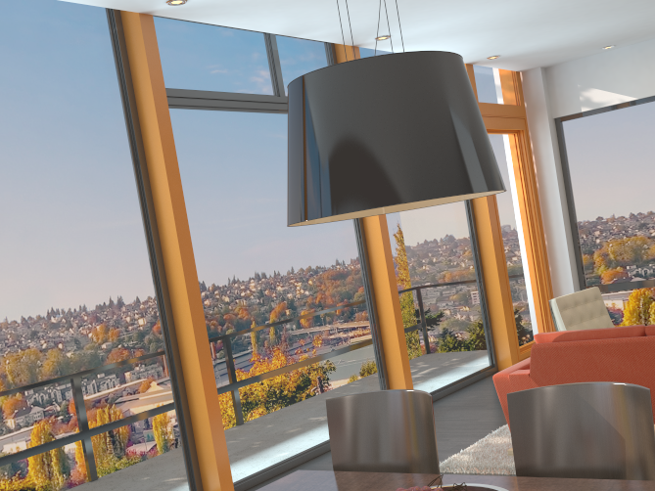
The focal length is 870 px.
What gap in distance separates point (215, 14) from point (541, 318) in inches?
218

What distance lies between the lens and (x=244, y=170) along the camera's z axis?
6312 millimetres

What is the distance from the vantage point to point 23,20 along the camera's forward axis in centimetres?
506

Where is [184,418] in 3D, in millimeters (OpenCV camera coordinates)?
(-907, 1100, 5530)

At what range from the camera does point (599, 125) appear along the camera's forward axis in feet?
31.2

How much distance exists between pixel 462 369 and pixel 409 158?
6.63m

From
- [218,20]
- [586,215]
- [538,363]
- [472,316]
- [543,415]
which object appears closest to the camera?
[543,415]

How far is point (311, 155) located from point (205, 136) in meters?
4.11

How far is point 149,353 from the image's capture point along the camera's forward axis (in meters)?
5.43

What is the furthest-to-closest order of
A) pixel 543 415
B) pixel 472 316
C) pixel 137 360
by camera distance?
pixel 472 316 → pixel 137 360 → pixel 543 415

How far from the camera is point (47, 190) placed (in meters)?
5.03

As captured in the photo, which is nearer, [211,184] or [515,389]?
[515,389]

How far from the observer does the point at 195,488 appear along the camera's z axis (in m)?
5.53

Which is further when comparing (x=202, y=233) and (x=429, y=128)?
(x=202, y=233)

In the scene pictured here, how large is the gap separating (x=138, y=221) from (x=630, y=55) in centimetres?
600

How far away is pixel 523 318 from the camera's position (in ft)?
30.5

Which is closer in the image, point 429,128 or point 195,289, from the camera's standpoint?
point 429,128

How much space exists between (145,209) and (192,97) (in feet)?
2.99

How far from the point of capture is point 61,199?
5090mm

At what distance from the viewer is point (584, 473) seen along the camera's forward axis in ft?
8.97

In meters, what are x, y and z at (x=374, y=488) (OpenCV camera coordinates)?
(0.16, 0.81, 2.87)

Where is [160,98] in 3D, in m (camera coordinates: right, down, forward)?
(-1.04, -0.91, 5.52)

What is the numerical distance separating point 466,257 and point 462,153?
6763mm
